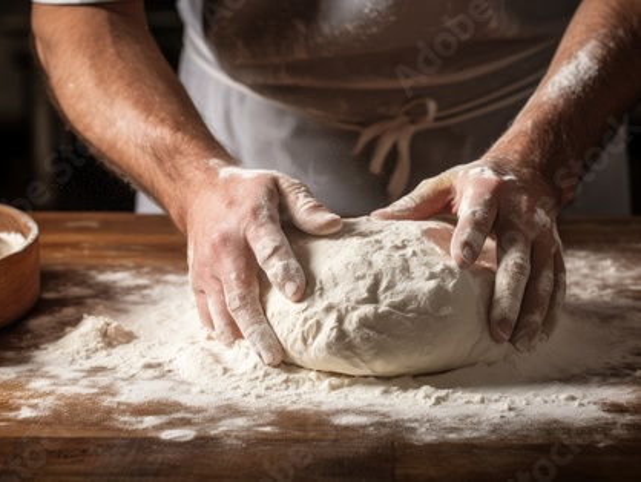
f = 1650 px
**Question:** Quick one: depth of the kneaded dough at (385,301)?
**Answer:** 1.68 m

